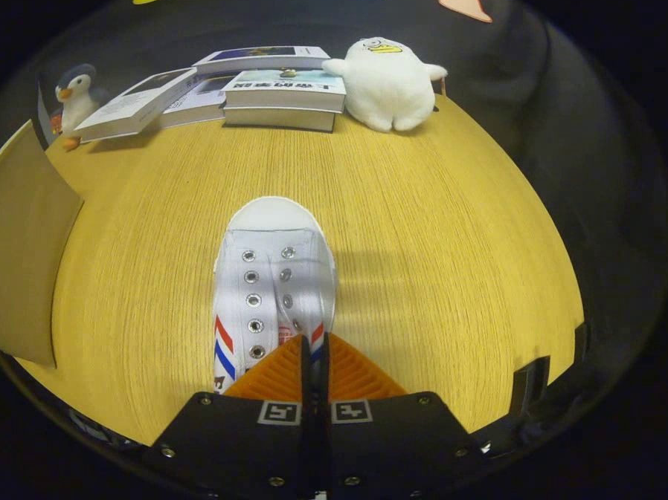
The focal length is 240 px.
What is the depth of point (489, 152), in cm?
34.3
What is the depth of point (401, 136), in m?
0.329
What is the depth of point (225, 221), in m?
0.230
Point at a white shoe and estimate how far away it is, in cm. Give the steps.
Location: (271, 278)
Edges: (213, 294), (335, 294)
Apparent span = 335 - 213 = 122 px
Actual span ≈ 7.9 cm
Distance = focal length · actual span / apparent span = 240 · 7.9 / 122 = 15.5 cm
